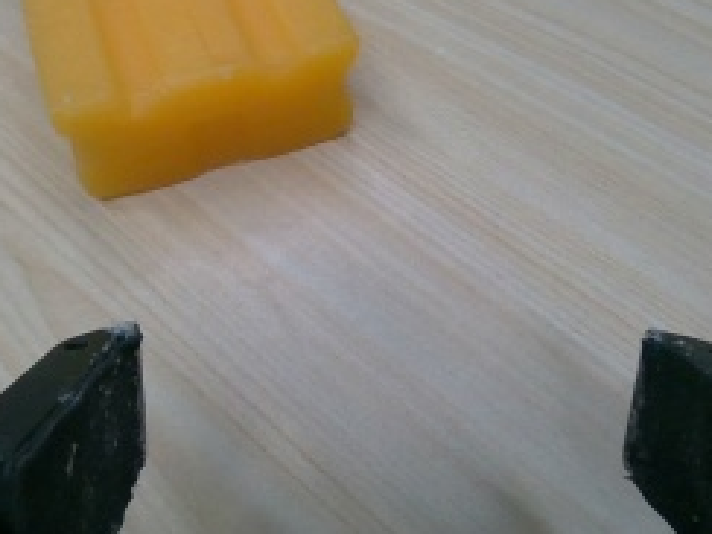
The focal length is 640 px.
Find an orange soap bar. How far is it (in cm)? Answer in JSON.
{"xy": [196, 53], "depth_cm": 14.4}
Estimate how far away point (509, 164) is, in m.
0.164
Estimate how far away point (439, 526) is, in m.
0.122
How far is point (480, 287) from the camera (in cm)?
14.6
